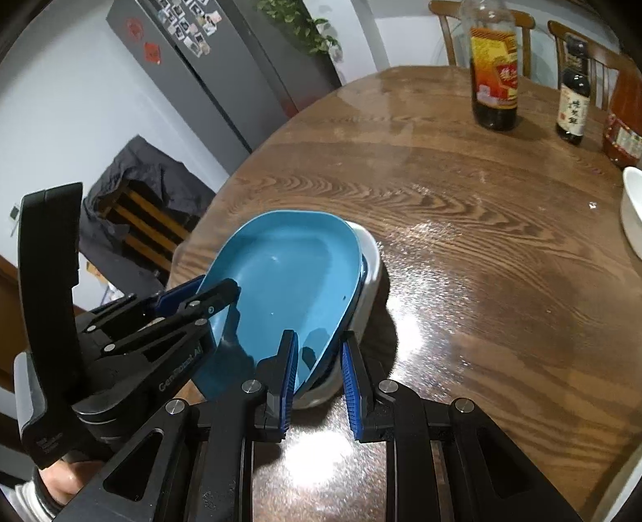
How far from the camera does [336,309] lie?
13.9 cm

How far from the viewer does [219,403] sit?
6.5 centimetres

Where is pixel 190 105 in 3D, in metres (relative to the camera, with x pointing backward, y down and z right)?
(-1.151, -0.929, -0.764)

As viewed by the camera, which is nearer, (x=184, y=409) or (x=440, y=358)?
(x=184, y=409)

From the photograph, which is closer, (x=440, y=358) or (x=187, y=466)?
(x=187, y=466)

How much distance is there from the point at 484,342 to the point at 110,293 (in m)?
1.79

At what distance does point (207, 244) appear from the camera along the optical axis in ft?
1.00

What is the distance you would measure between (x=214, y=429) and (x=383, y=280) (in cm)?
16.6

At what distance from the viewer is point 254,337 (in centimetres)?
15.3

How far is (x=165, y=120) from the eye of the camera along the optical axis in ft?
4.05

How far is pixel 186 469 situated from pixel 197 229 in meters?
0.34

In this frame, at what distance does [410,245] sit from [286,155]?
0.24 metres

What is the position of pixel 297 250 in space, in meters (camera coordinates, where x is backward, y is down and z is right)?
(-0.180, -0.007, -0.016)

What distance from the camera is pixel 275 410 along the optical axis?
0.07m

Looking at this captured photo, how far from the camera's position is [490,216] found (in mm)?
187

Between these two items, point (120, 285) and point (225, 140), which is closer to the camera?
point (120, 285)

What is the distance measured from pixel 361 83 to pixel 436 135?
0.26 metres

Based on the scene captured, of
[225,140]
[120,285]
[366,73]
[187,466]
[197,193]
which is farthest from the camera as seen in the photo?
[225,140]

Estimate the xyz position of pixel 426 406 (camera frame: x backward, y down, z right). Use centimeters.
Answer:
(-6.8, 4.7, 3.5)

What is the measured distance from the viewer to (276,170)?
33.5cm

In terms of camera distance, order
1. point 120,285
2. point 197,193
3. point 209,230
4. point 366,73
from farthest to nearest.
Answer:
1. point 366,73
2. point 197,193
3. point 120,285
4. point 209,230

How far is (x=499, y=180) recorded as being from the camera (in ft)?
0.66

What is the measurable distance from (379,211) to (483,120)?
199mm
